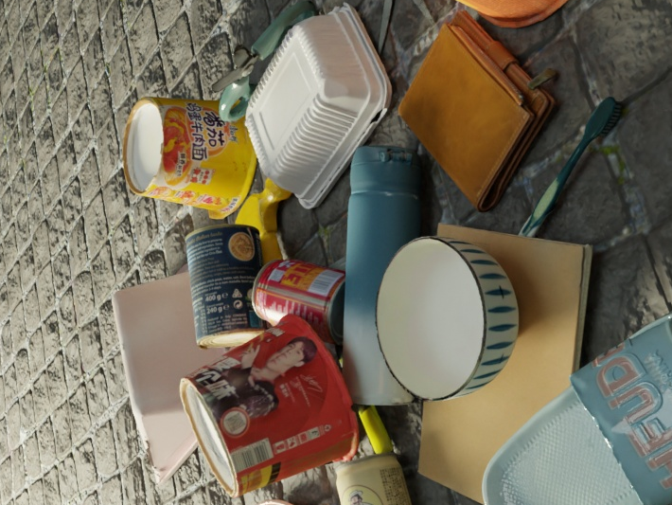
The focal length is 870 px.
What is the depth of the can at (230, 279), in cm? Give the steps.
Edges: (220, 225), (234, 347)
True span ≈ 12.2 cm
Apparent span = √((234 - 220)² + (347 - 225)²) = 123 px
Depth = focal length × true span / apparent span = 870 × 12.2 / 123 = 86.3 cm
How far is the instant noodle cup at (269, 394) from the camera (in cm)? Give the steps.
Edges: (193, 432), (342, 374)
True span ≈ 13.5 cm
Apparent span = √((342 - 193)² + (432 - 374)²) = 160 px
Depth = focal length × true span / apparent span = 870 × 13.5 / 160 = 73.4 cm
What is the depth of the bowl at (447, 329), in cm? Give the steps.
Edges: (443, 237), (443, 400)
True span ≈ 11.8 cm
Apparent span = 400 - 237 = 163 px
Depth = focal length × true span / apparent span = 870 × 11.8 / 163 = 63.0 cm
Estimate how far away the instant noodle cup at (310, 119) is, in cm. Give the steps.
Edges: (366, 30), (262, 173)
True span ≈ 17.1 cm
Apparent span = √((366 - 262)² + (173 - 30)²) = 177 px
Depth = focal length × true span / apparent span = 870 × 17.1 / 177 = 84.1 cm
